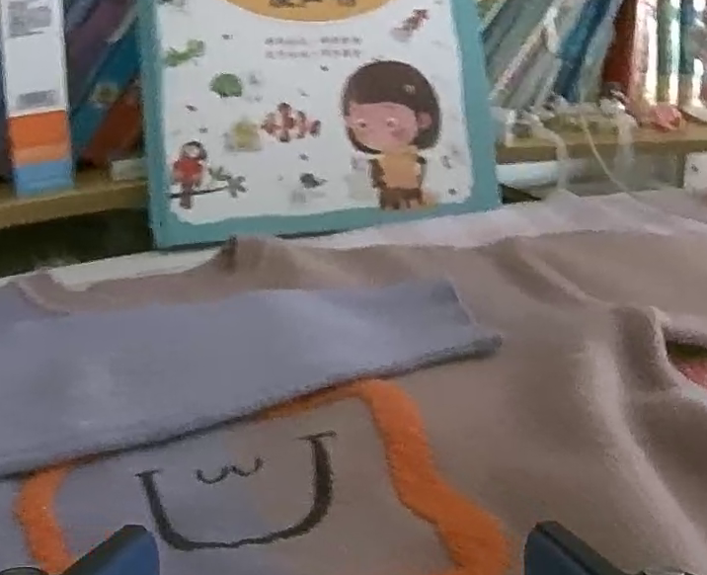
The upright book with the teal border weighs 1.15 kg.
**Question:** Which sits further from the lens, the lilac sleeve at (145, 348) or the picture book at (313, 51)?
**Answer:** the picture book

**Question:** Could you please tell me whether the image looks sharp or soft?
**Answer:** Rather soft and slightly blurry.

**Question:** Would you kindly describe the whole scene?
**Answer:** A two-tone garment in brownish beige and greyish lilac is laid out in the foreground, with one sleeve folded across it and an orange outline around a simple face design. Behind it, an illustrated book with a teal border stands upright in front of shelves filled with books and other items.

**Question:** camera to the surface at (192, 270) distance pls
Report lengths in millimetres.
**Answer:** about 416 millimeters

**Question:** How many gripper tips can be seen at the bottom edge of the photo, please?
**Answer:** Two gripper tips.

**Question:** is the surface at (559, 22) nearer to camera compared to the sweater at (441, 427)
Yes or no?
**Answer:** no

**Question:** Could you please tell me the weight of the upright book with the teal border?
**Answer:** The upright book with the teal border weighs 1.15 kg.

